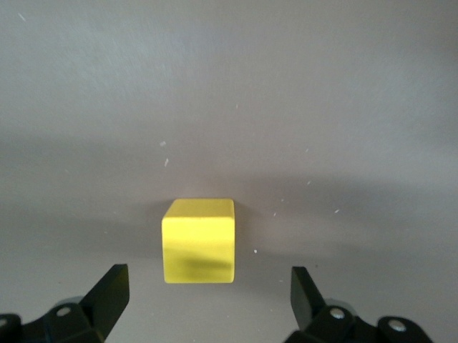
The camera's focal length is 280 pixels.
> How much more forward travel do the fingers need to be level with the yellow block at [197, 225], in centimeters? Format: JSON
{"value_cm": 2.0}
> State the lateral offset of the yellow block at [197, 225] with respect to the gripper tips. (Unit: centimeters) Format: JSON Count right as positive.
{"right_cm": -1.1}
